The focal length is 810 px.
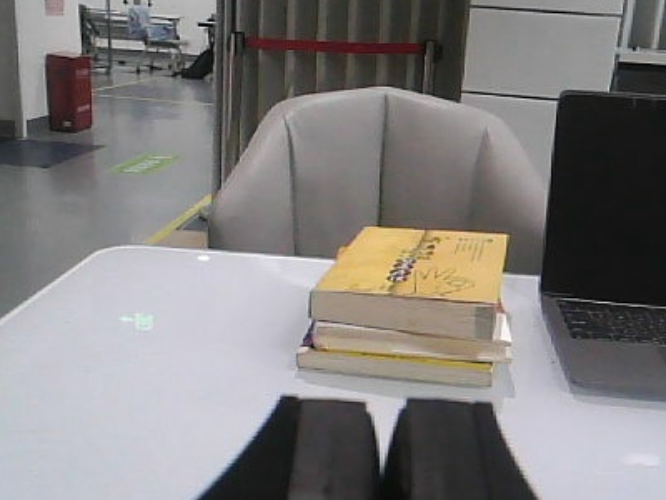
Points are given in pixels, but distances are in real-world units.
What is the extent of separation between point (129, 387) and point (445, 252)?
29.9 centimetres

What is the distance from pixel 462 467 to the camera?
0.095 meters

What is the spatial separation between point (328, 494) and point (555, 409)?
0.537 m

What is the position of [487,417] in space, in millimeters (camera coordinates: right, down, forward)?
(21, 23, 109)

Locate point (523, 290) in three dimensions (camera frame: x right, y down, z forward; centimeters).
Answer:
(20.2, 4.3, 85.3)

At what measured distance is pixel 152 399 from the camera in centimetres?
58.6

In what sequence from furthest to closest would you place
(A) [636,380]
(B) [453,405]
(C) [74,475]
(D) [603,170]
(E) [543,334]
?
(D) [603,170], (E) [543,334], (A) [636,380], (C) [74,475], (B) [453,405]

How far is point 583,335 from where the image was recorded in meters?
0.708

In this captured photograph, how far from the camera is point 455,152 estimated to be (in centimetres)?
116.2

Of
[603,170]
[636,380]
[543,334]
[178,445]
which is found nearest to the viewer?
[178,445]

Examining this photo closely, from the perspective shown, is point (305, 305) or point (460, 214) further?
point (460, 214)

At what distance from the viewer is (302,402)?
11.4cm

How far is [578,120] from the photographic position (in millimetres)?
791

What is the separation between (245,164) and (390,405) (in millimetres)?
615

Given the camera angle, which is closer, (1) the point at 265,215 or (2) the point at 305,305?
(2) the point at 305,305

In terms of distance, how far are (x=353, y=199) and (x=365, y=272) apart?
0.510 m

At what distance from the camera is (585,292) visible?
80.9cm

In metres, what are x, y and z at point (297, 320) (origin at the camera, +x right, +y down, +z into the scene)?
(-0.032, 0.064, 0.744)

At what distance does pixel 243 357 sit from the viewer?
662 mm

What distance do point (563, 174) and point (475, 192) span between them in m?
0.353

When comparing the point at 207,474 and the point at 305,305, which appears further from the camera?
the point at 305,305

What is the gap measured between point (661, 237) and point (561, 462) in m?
0.360

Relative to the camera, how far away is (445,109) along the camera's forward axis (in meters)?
1.193
